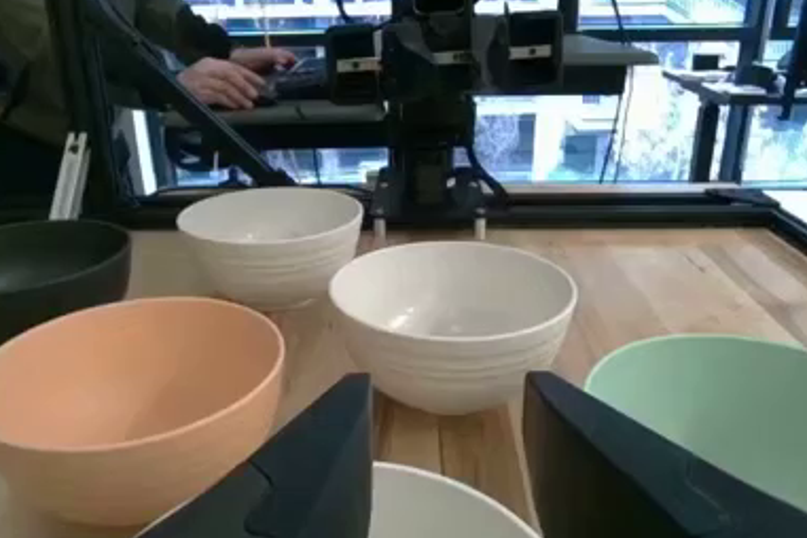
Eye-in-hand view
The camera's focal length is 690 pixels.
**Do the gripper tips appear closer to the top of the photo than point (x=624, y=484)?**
Yes

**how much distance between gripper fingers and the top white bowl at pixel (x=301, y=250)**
Roughly 41.3 cm

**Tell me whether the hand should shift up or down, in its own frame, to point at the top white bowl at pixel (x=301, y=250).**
Down

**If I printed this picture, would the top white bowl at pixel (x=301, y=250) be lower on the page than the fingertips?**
No

